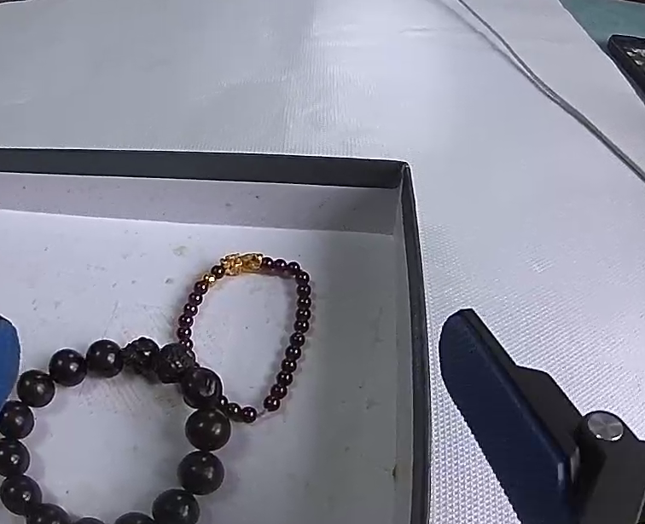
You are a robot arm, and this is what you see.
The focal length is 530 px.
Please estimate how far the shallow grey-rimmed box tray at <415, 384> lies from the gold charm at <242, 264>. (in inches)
3.7 inches
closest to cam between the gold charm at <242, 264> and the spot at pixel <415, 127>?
The gold charm at <242, 264>
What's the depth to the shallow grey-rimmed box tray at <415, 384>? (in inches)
6.2 inches
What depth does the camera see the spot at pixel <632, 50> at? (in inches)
14.1 inches
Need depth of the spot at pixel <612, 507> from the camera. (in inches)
2.4 inches
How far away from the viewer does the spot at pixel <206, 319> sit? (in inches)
8.1 inches
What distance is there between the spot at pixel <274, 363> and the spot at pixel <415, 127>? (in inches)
6.7 inches
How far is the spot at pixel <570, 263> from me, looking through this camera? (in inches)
9.0 inches
